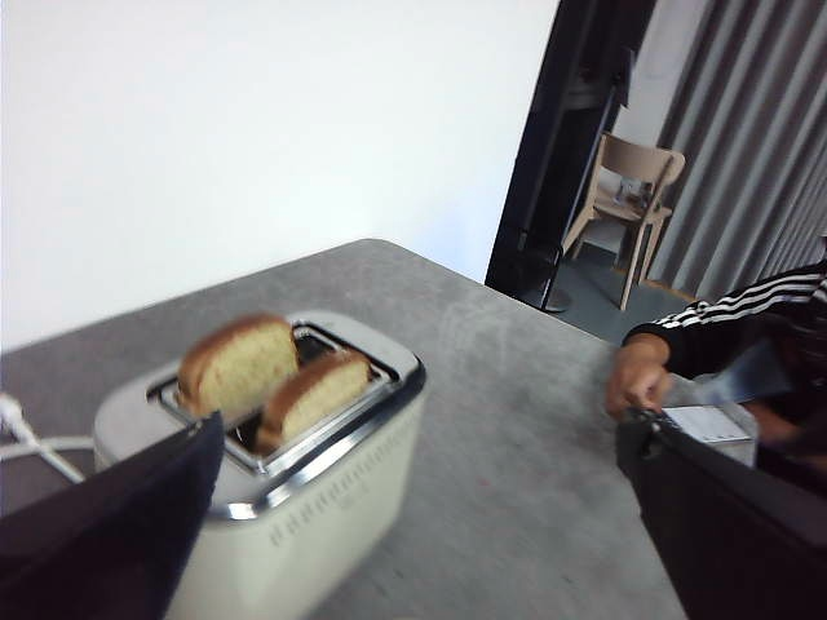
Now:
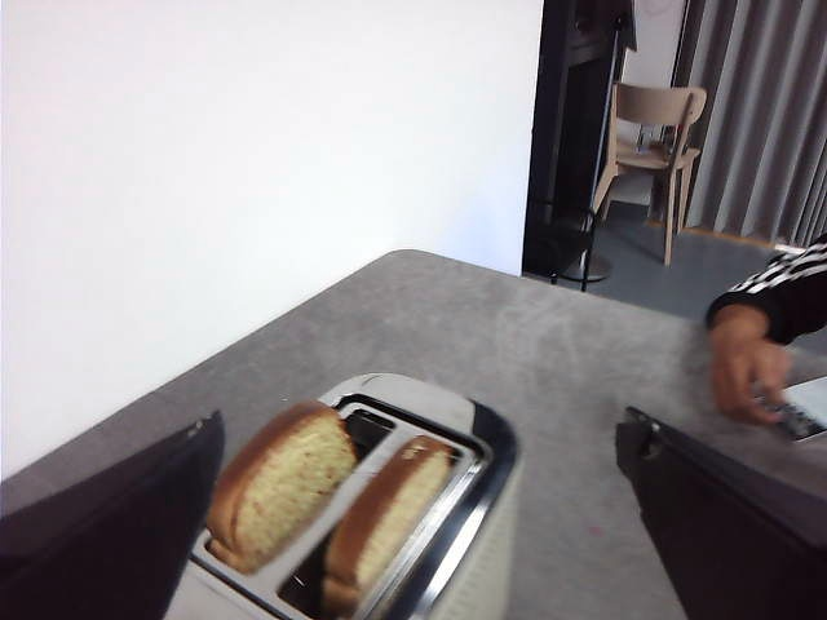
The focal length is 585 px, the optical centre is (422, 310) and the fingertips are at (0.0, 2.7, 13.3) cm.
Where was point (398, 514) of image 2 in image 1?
[322, 396]
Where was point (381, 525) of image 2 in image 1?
[308, 395]
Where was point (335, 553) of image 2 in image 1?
[270, 407]
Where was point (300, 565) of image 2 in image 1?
[240, 425]
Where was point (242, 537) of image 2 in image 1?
[202, 394]
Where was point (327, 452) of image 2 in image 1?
[277, 354]
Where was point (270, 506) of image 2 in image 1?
[227, 380]
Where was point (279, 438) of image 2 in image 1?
[244, 327]
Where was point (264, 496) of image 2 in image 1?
[224, 369]
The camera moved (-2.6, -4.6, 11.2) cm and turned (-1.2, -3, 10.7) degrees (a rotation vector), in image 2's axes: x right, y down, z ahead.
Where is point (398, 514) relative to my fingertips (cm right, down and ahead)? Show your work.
In image 1: (322, 396)
Lens distortion: small
Without the rotation = (322, 396) rotated by (1.2, 3, -10.7) degrees = (370, 397)
Disparity in y = 397 - 514 = -117 px
Pixels from centre = 397 - 310 = 87 px
Depth = (focal length · move down - pixels from centre · move ahead) / disparity = (585 · (-4.6) - 87 · 11.2) / (-117) = (-2691 - 974.4) / (-117) = -3665.4 / (-117) = 31.3 cm
Right of the camera = (x - centre x) · depth / focal length = (398 - 422) · 31.3 / 585 = -1.3 cm
Down from the camera = (y - centre y) · depth / focal length = (514 - 310) · 31.3 / 585 = 10.9 cm
Offset = (right, down, depth) - fingertips = (-1.3, 10.9, 31.3) - (0.0, 2.7, 13.3) = (-1.3, 8.2, 18.0) cm
Between the fingers? no
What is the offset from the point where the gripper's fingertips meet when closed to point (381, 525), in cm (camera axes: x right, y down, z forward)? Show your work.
In image 1: (308, 395)
Lens distortion: small
Without the rotation = (308, 395) rotated by (1.2, 3, -10.7) degrees = (356, 399)
Disparity in y = 399 - 525 = -126 px
Pixels from centre = 399 - 310 = 89 px
Depth = (focal length · move down - pixels from centre · move ahead) / disparity = (585 · (-4.6) - 89 · 11.2) / (-126) = (-2691 - 996.8) / (-126) = -3687.8 / (-126) = 29.3 cm
Right of the camera = (x - centre x) · depth / focal length = (381 - 422) · 29.3 / 585 = -2.1 cm
Down from the camera = (y - centre y) · depth / focal length = (525 - 310) · 29.3 / 585 = 10.8 cm
Offset = (right, down, depth) - fingertips = (-2.1, 10.8, 29.3) - (0.0, 2.7, 13.3) = (-2.1, 8.1, 16.0) cm
Between the fingers? no
